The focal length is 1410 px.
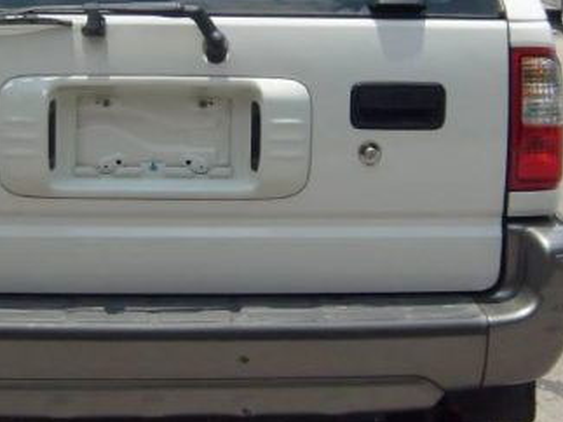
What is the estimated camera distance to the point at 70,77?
10.2 ft

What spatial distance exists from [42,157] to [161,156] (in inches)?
10.6

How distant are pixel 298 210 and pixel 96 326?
53 centimetres

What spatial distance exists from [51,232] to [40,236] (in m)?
0.02

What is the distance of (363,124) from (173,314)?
1.99 ft

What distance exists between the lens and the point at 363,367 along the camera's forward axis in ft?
10.3

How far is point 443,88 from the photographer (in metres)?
3.20

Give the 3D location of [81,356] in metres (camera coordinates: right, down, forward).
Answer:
(-0.43, 0.31, 3.02)

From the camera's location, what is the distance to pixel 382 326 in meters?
3.10

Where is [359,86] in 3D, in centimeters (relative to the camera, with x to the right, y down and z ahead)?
(18, -28, 317)

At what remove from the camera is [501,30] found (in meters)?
3.24

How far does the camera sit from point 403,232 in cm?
323

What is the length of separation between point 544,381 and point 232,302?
7.00 feet

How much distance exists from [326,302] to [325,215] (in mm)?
196

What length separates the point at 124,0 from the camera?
3176 millimetres

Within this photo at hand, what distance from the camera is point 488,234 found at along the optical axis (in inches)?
128

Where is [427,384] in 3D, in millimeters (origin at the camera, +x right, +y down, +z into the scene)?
(325, 385, 3197)

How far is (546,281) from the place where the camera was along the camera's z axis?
10.6ft
